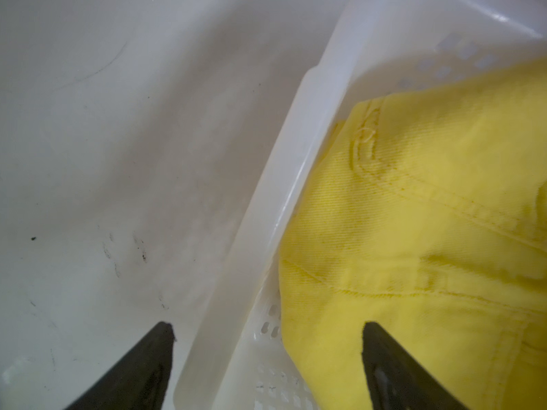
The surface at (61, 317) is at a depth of seven inches.
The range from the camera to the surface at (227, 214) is eight inches.
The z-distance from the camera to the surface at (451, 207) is five inches.
